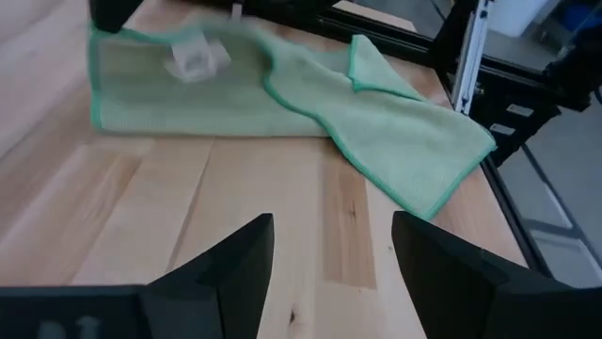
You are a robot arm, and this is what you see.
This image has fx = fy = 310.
end effector line-up move for the white tag at [201, 56]: left by 10.8 cm / up by 6.0 cm
lateral and vertical gripper move to the towel at [293, 90]: left by 2.1 cm / up by 2.8 cm
TCP approach distance the white tag at [201, 56]: 21.0 cm
